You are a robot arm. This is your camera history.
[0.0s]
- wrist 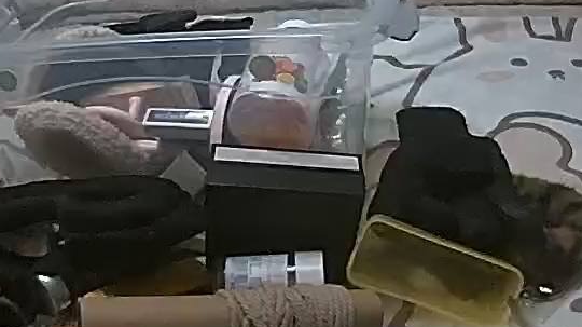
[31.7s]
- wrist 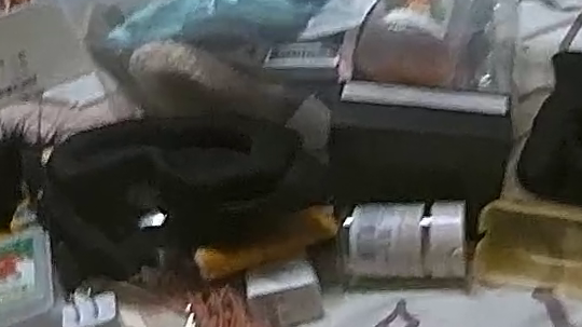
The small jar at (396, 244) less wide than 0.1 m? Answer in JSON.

{"value": true}

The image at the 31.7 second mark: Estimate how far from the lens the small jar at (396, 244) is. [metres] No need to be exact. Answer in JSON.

{"value_m": 0.41}

